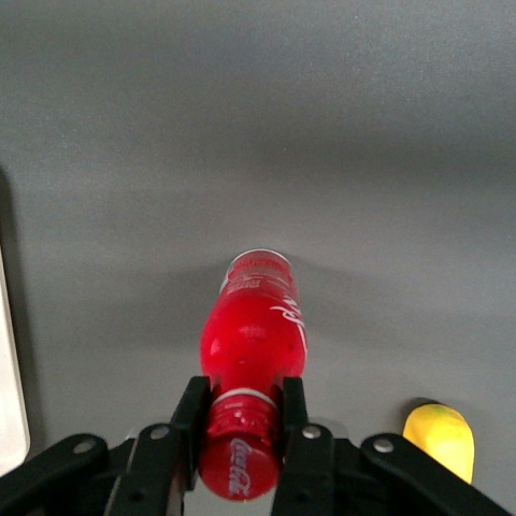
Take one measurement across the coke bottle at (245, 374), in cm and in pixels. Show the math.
Real span ≈ 3.9 cm
Endpoints: (203, 374), (300, 375)
Span in pixels = √((300 - 203)² + (375 - 374)²) = 97 px
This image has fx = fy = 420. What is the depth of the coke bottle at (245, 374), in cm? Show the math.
Depth = focal length × real span / span in pixels = 420 × 3.9 / 97 = 16.9 cm
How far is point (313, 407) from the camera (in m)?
0.324
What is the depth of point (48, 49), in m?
0.269
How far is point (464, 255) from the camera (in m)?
0.294
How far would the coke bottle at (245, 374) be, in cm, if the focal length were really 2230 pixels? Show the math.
Depth = focal length × real span / span in pixels = 2230 × 3.9 / 97 = 89.7 cm
